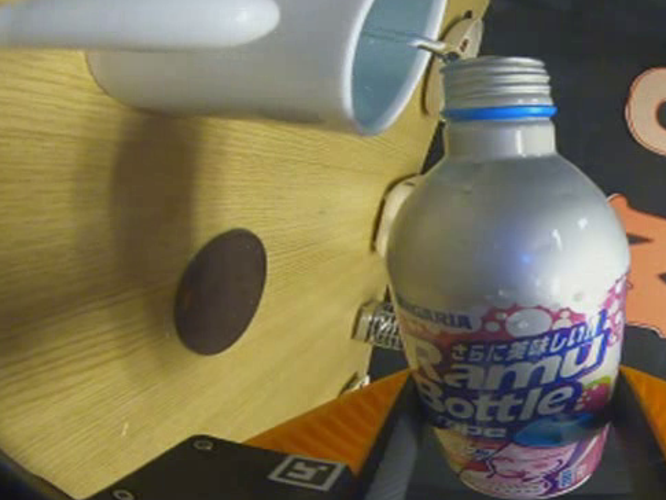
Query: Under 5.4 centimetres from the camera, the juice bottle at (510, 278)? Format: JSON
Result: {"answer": false}
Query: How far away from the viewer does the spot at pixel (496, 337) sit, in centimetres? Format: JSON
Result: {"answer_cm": 9.2}
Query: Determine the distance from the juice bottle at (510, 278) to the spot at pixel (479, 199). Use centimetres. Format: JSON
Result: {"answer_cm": 2.0}
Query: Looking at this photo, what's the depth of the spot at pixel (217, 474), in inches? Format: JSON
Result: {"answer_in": 3.3}
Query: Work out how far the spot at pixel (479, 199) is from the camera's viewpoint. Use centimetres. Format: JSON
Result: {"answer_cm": 9.0}
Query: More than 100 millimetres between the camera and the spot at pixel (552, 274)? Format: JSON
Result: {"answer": false}
